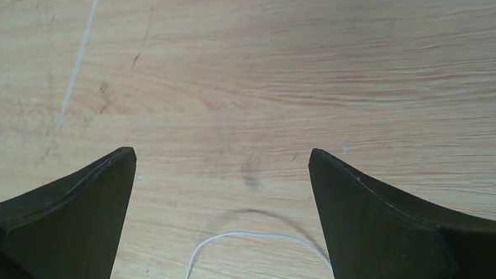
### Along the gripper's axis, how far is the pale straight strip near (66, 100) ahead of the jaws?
13.4 cm

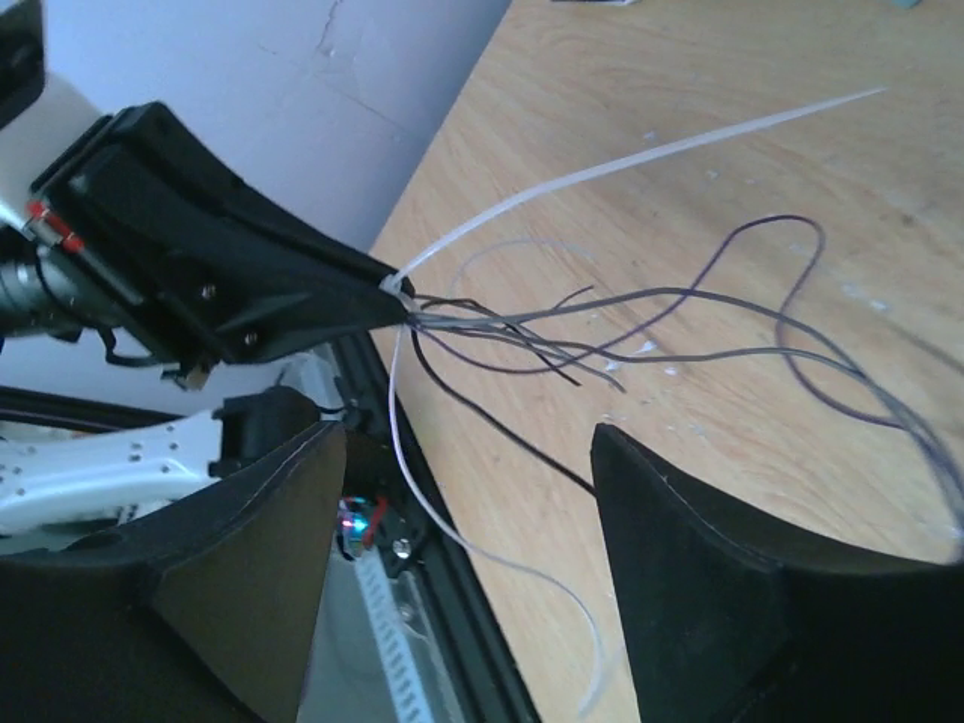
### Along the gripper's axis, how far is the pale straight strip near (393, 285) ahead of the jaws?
9.9 cm

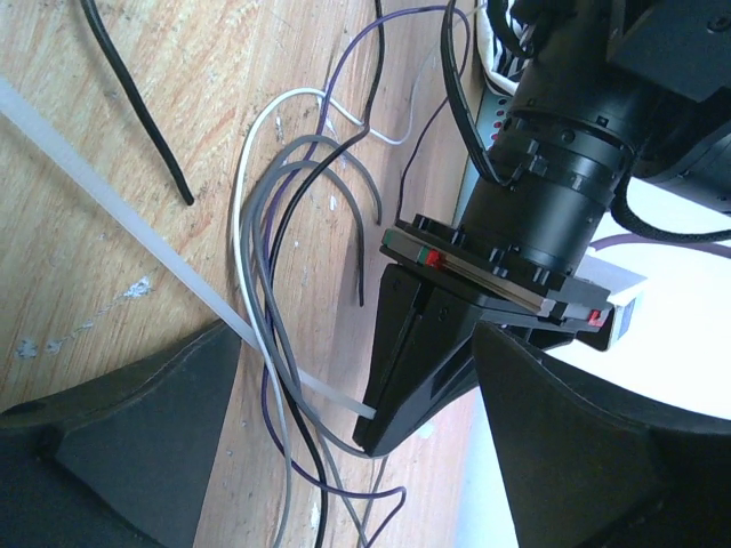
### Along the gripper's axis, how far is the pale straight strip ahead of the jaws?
0.6 cm

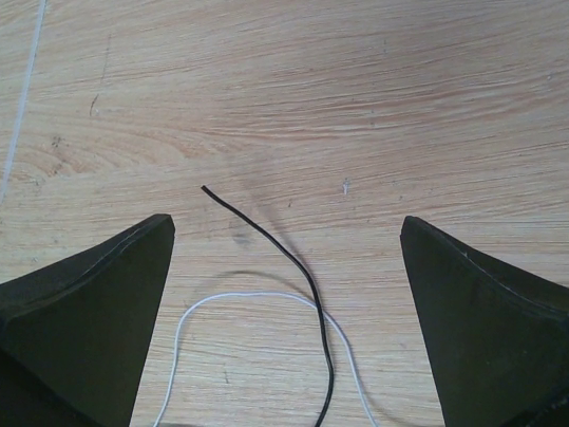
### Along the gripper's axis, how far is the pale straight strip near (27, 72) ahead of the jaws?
18.2 cm

